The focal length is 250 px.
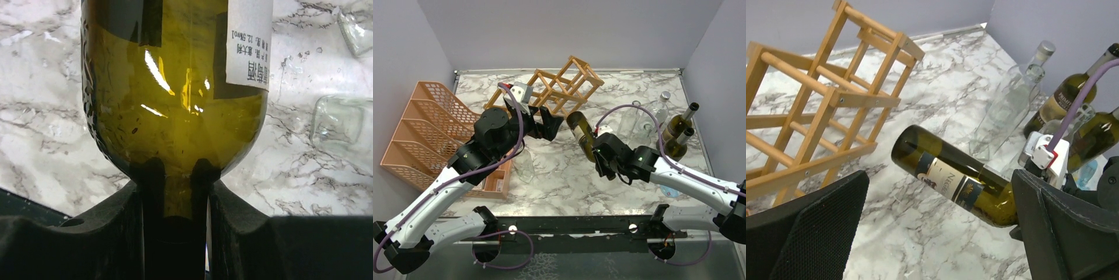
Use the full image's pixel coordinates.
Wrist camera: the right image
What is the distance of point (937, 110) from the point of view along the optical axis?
25.28 inches

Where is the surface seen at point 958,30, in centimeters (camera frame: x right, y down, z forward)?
(8.9, -37.2, 85.6)

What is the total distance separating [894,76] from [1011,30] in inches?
18.41

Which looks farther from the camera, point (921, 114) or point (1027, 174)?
point (921, 114)

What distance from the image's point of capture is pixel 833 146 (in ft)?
1.418

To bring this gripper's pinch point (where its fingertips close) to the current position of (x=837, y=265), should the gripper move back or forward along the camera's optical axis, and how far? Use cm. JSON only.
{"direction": "back", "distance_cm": 3.8}

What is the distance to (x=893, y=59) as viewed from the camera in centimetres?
40.7

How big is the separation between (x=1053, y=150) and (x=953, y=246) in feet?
0.979

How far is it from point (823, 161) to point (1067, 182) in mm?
326

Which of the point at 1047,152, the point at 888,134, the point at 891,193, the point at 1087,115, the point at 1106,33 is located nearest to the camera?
the point at 1047,152

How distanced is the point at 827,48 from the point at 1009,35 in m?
0.668

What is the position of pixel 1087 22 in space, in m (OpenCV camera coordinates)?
(0.416, -0.315, 0.644)

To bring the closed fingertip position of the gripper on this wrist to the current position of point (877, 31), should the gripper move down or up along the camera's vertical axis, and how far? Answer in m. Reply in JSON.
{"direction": "up", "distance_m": 0.192}

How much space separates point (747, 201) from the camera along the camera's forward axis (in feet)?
0.836

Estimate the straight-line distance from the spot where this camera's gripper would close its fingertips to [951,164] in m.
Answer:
0.211

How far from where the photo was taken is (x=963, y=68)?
2.483ft

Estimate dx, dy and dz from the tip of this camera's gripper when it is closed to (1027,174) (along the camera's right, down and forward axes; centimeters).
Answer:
(4.4, -0.3, -2.3)

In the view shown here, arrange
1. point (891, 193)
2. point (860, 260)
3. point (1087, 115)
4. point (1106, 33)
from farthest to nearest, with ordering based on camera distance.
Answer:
point (1106, 33)
point (891, 193)
point (860, 260)
point (1087, 115)

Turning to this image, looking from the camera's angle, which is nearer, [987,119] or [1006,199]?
[1006,199]

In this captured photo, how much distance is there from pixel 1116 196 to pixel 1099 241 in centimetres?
17.3

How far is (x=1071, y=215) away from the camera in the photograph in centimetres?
7.6

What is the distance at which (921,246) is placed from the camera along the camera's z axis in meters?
0.459

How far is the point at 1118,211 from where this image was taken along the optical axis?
18.8cm

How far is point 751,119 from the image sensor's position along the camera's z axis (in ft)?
1.217

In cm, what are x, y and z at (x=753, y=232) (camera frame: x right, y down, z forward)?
(-4.5, 2.3, 6.7)

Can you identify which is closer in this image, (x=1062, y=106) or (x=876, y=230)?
(x=876, y=230)

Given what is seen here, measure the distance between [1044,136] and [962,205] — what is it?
0.504 ft
